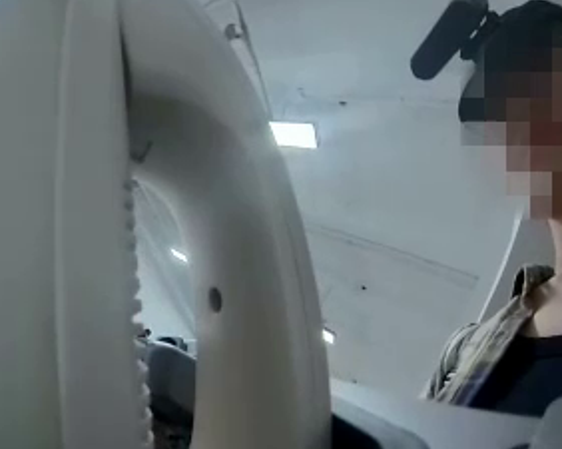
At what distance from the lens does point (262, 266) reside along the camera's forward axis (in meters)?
0.082

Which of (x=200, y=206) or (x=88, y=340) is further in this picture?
(x=200, y=206)

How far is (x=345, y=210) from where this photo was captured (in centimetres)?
280.1

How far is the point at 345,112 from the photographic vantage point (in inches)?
90.20

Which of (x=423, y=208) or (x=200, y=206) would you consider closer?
(x=200, y=206)

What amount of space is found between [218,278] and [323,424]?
0.051 metres

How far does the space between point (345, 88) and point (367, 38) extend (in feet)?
1.228

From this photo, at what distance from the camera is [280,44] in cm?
212.8

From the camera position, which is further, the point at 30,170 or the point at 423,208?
the point at 423,208

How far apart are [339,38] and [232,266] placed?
2296 mm

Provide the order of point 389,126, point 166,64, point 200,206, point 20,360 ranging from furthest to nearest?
point 389,126 → point 200,206 → point 166,64 → point 20,360

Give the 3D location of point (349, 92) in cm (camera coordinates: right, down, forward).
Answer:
(52.2, -90.8, 219.0)

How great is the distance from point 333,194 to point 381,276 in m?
0.886

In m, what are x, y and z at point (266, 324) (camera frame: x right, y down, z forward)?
(-0.003, 0.026, 0.080)

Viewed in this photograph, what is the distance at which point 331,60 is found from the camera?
82.35 inches

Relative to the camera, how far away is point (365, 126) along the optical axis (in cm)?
228.9

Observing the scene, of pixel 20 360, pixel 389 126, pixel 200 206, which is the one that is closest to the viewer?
pixel 20 360

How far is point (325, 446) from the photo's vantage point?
7.6 centimetres

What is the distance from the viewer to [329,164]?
8.583ft

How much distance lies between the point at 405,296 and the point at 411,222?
0.773 m

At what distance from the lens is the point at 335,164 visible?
2589mm

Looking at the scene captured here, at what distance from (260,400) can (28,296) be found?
0.066 meters

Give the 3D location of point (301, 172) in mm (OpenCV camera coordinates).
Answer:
(191, -453, 2788)
